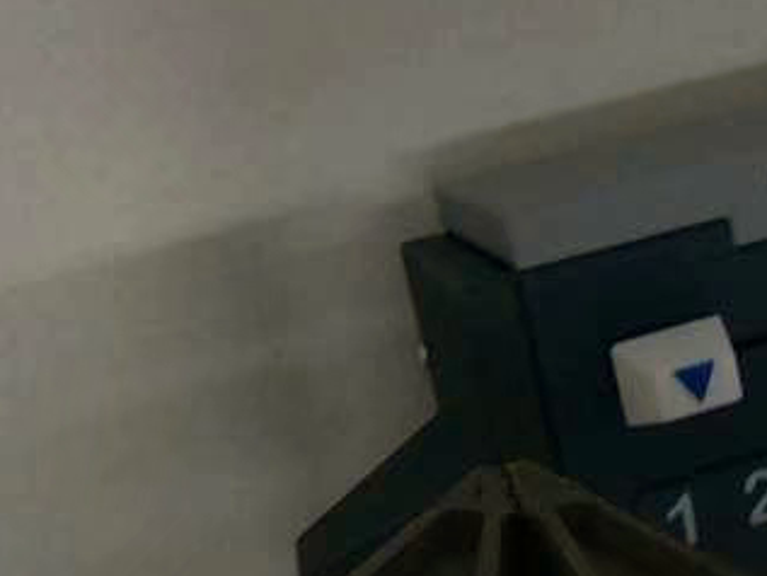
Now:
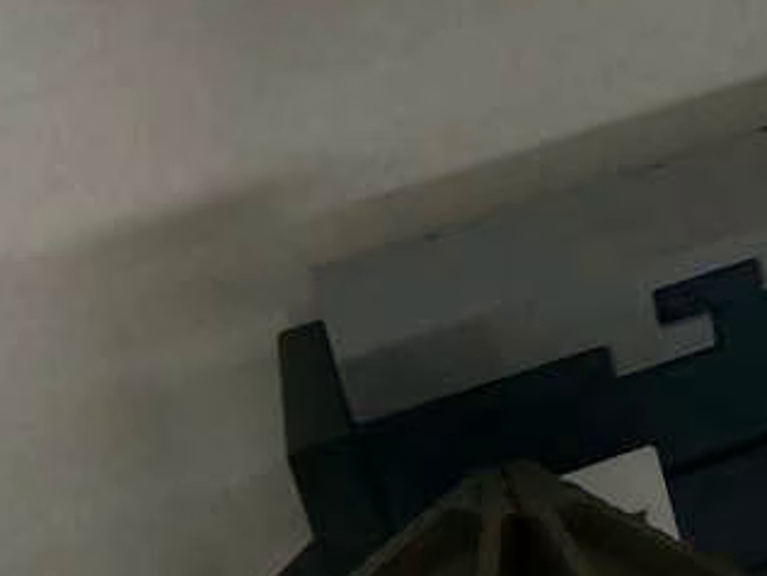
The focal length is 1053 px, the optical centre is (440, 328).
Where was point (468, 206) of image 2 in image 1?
[571, 145]
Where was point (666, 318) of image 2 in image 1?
out of view
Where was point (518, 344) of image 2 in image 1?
[656, 211]
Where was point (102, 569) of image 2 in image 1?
[224, 459]
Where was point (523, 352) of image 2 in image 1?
[660, 217]
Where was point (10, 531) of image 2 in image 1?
[146, 417]
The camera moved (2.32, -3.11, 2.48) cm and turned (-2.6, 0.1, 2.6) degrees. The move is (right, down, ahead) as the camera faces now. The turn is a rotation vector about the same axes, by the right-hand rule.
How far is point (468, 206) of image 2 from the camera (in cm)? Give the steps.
In image 1: (571, 145)
Lens distortion: small
With the camera's turn undone = (571, 145) rotated by (2.6, -0.1, -2.6) degrees = (561, 90)
Shift in y = 90 - 206 = -116 px
Pixels from centre = 90 - 328 = -238 px
Depth = (focal length × move down - pixels from centre × move ahead) / shift = (1053 × (-3.11) - (-238) × 2.48) / (-116) = (-3274.83 - (-590.24)) / (-116) = -2684.59 / (-116) = 23.1 cm
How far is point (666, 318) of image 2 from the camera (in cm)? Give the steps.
In image 1: out of view, so can't triangulate
Estimated depth ≈ 15.0 cm
